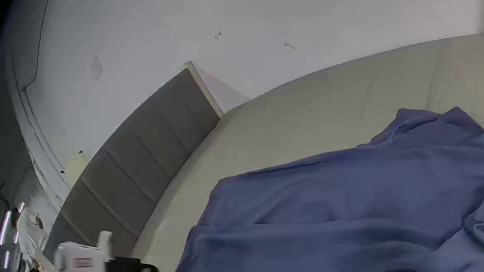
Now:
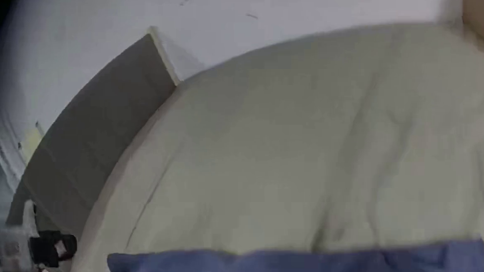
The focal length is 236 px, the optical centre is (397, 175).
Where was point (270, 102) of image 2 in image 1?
[317, 135]
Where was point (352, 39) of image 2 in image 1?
[396, 62]
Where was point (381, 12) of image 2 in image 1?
[422, 31]
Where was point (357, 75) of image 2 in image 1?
[408, 101]
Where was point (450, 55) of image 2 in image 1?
out of view
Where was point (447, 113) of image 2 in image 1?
out of view
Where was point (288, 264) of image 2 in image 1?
out of view
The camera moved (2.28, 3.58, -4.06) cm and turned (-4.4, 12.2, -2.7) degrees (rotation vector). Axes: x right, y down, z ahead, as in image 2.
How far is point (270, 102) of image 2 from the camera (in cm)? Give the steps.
In image 1: (317, 135)
Lens distortion: too large to triangulate
Depth by eye ≈ 51.7 cm
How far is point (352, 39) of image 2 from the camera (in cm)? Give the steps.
In image 1: (396, 62)
Lens distortion: too large to triangulate
Depth by eye ≈ 76.5 cm
